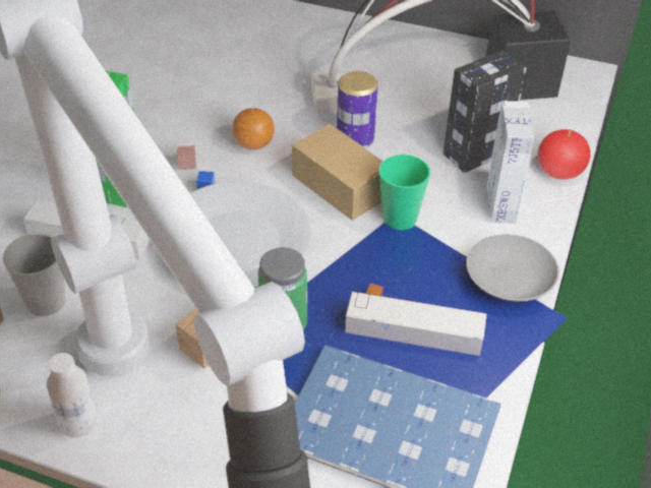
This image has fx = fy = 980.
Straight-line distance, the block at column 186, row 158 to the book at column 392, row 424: 0.60 m.
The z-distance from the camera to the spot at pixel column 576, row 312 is 2.43 m.
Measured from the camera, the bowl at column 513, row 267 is 1.47 m away.
